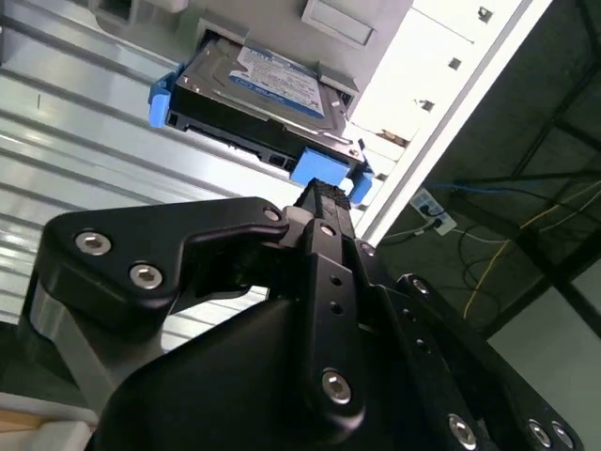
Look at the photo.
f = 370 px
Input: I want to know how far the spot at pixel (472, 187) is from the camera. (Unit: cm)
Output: It's about 131.7 centimeters away.
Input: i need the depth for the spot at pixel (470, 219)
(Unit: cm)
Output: The camera is 144.3 centimeters from the spot at pixel (470, 219).
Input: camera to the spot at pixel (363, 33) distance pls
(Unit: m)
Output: Approximately 0.288 meters.
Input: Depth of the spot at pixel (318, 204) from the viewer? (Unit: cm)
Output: The spot at pixel (318, 204) sits about 15.2 centimeters away.
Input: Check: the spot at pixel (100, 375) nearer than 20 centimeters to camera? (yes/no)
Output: Yes.
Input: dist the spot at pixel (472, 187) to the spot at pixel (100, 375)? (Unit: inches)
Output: Around 55.9 inches, point to point.
